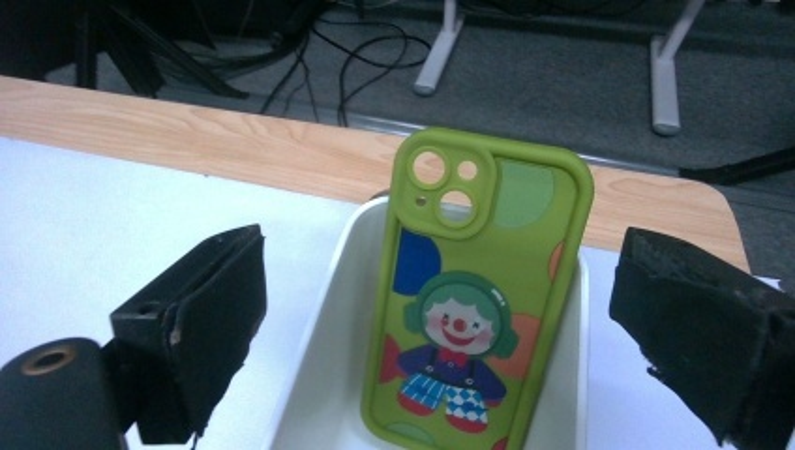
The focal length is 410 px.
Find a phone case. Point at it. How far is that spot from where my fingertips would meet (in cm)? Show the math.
Where the fingertips would meet: pixel (429, 248), depth ≈ 11.2 cm
Phone case: pixel (492, 194), depth ≈ 15.5 cm
Forward = object depth − fingertip depth = 15.5 − 11.2 = 4.3 cm
Right of the fingertips ≈ 2.7 cm
Down from the fingertips ≈ -1.8 cm
Straight-line distance = √(forward² + right² + down²) = √(4.3² + 2.7² + (-1.8)²) = 5.4 cm
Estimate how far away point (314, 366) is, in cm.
15.3
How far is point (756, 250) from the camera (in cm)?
100.2
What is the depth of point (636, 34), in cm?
150.1
